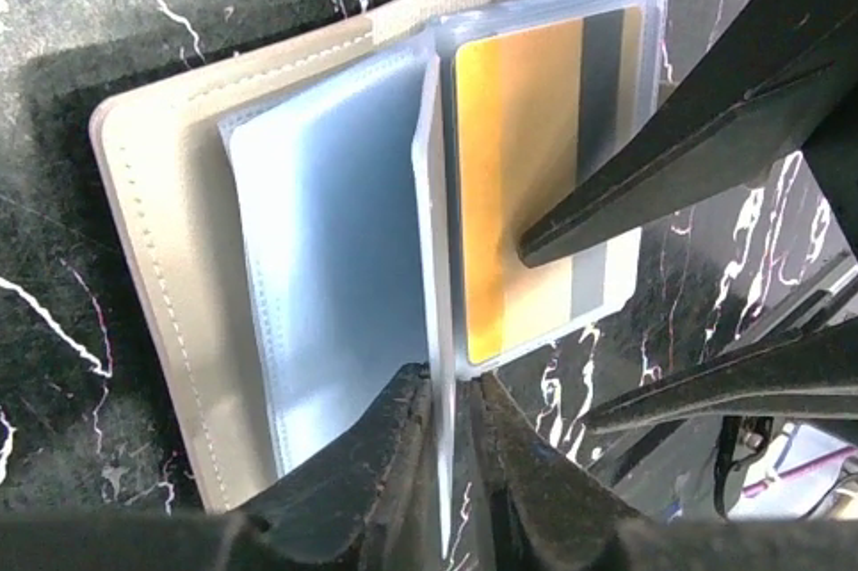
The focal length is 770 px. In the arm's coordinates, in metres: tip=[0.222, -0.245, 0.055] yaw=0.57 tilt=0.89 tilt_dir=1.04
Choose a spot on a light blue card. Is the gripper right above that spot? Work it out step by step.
Light blue card: pixel (333, 249)
Going straight down, the gripper lands at: (354, 331)
Error right in the image ≈ -0.003 m
Error up in the image ≈ 0.021 m
Image right, in the arm's axes = (cos(yaw), sin(yaw)) = (cos(0.57), sin(0.57)) = (0.842, 0.540)
Image up, in the arm's axes = (-sin(yaw), cos(yaw)) = (-0.540, 0.842)
Move = error right · image right + error up · image up = -0.003 · (0.842, 0.540) + 0.021 · (-0.540, 0.842) = (-0.014, 0.016) m
Goal = tip + move = (0.222, -0.245) + (-0.014, 0.016) = (0.208, -0.229) m
Distance to move = √((-0.014)² + 0.016²) = 0.021 m
Lined up (within 0.02 m)? 0.021 ≥ 0.02, so no
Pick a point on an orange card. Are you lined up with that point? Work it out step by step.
Orange card: pixel (520, 143)
Going straight down, the gripper lands at: (354, 331)
Error right in the image ≈ 0.049 m
Error up in the image ≈ 0.030 m
Image right, in the arm's axes = (cos(yaw), sin(yaw)) = (cos(0.57), sin(0.57)) = (0.842, 0.540)
Image up, in the arm's axes = (-sin(yaw), cos(yaw)) = (-0.540, 0.842)
Move = error right · image right + error up · image up = 0.049 · (0.842, 0.540) + 0.030 · (-0.540, 0.842) = (0.025, 0.052) m
Goal = tip + move = (0.222, -0.245) + (0.025, 0.052) = (0.247, -0.193) m
Distance to move = √(0.025² + 0.052²) = 0.058 m
Lined up (within 0.02 m)? 0.058 ≥ 0.02, so no
